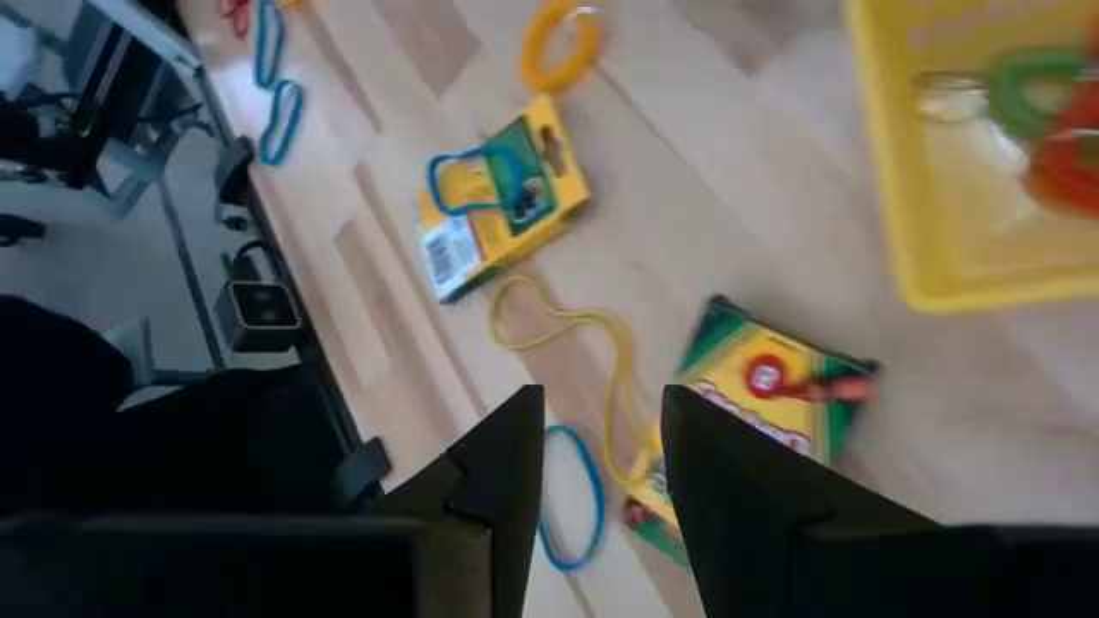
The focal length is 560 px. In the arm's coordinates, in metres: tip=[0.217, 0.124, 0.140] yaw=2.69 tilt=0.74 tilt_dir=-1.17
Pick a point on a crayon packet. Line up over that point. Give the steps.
Crayon packet: at (722, 371)
Where the gripper would land: (771, 386)
Error right in the picture ≈ -0.021 m
Error up in the picture ≈ 0.006 m
Picture right, in the arm's axes = (cos(yaw), sin(yaw)) = (cos(2.69), sin(2.69)) = (-0.900, 0.436)
Picture up, in the arm's axes = (-sin(yaw), cos(yaw)) = (-0.436, -0.900)
Move = error right × picture right + error up × picture up = -0.021 × (-0.900, 0.436) + 0.006 × (-0.436, -0.900) = (0.016, -0.015) m
Target = tip + move = (0.217, 0.124) + (0.016, -0.015) = (0.233, 0.109) m
Distance to move = √(0.016² + (-0.015)²) = 0.022 m
Lined up already (within 0.02 m)? 0.022 ≥ 0.02, so no
